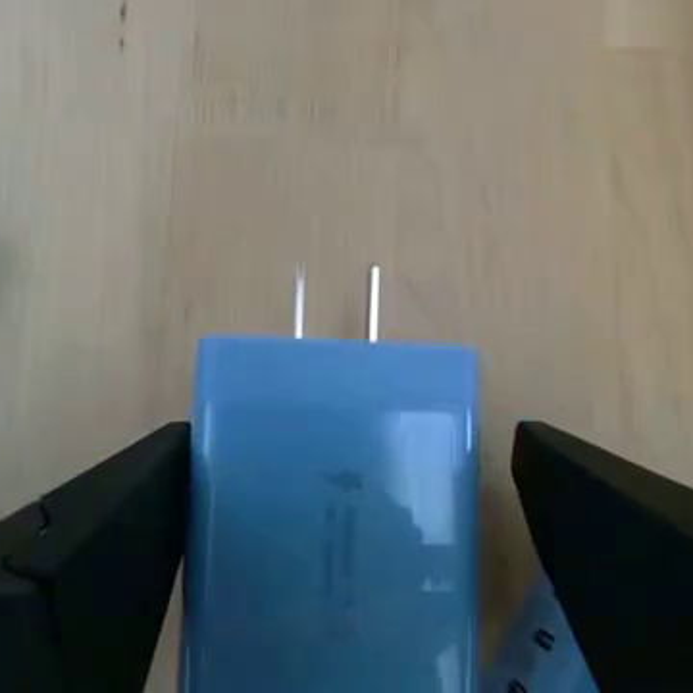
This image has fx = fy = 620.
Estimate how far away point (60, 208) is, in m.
0.122
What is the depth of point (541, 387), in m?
0.121
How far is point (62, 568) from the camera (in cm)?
6.0
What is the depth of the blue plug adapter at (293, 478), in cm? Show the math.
Actual span ≈ 4.3 cm
Endpoints: (192, 478), (475, 480)
Span in the image = sqrt((475 - 192)^2 + (480 - 478)^2) = 283 px
Depth = focal length * actual span / span in the image = 620 * 4.3 / 283 = 9.4 cm
